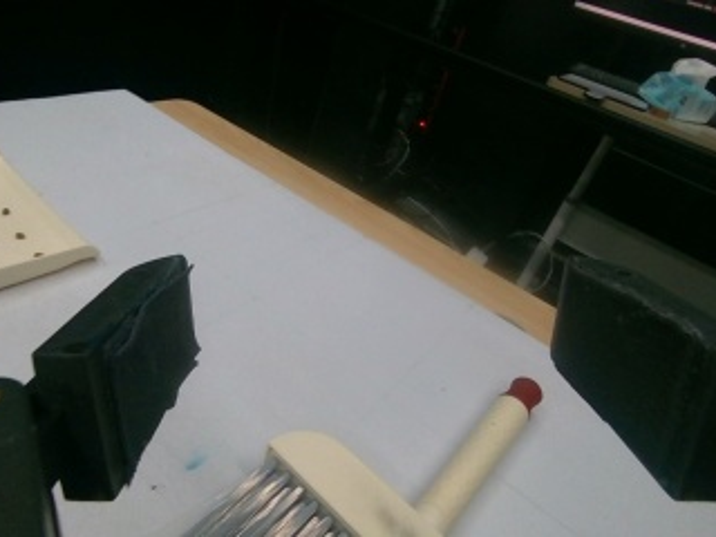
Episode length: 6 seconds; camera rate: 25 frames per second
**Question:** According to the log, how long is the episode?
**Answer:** 6 seconds

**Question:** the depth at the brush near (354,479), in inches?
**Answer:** The brush near (354,479) sits about 9.3 inches away.

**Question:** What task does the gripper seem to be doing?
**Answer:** Reaching to pick up a brush

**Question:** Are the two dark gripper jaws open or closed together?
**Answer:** Open

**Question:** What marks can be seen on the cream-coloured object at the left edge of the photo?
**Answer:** Small dark spots

